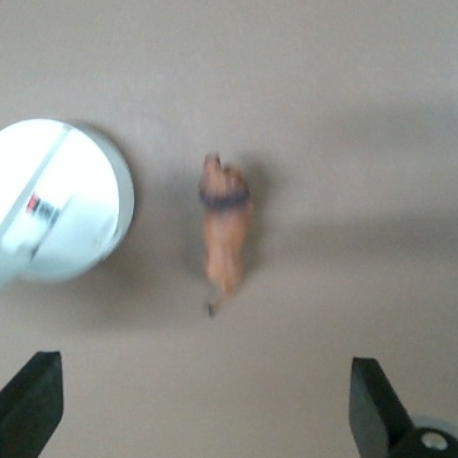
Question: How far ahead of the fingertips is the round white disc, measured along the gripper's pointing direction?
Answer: ~20.7 cm

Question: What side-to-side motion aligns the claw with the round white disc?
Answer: 13.0 cm to the left

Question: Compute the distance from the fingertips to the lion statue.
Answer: ~16.5 cm

